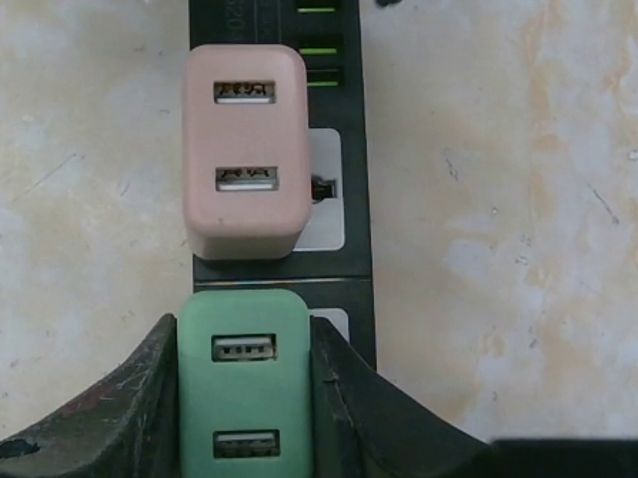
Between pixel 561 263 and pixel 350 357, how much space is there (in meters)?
0.13

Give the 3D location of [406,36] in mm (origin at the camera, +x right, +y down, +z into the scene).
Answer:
(29, -69, 215)

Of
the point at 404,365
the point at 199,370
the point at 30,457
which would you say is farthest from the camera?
the point at 404,365

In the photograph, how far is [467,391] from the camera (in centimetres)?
20.7

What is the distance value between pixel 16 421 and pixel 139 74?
0.378ft

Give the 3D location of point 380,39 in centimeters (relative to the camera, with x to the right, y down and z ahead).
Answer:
(2.0, -6.8, 21.3)

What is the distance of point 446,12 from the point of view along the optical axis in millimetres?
219

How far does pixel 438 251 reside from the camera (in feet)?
0.69

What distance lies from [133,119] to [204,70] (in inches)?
3.23

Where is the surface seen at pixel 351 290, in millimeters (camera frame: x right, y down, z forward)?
(8, 14, 165)

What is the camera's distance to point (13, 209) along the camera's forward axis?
185 millimetres

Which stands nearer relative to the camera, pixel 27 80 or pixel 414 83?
pixel 27 80

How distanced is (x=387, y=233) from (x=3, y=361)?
0.13 meters

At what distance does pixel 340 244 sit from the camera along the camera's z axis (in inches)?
6.55

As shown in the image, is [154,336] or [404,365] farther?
[404,365]

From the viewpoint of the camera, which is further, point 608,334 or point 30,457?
point 608,334

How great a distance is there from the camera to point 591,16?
22.9 centimetres

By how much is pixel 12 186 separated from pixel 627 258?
20.7 centimetres

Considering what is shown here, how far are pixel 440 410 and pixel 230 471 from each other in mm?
109

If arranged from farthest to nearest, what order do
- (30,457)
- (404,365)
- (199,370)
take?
(404,365)
(199,370)
(30,457)

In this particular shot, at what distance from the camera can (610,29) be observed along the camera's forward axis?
230 millimetres

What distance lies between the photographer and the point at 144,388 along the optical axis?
9.6 cm

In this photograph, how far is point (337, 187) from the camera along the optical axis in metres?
0.17
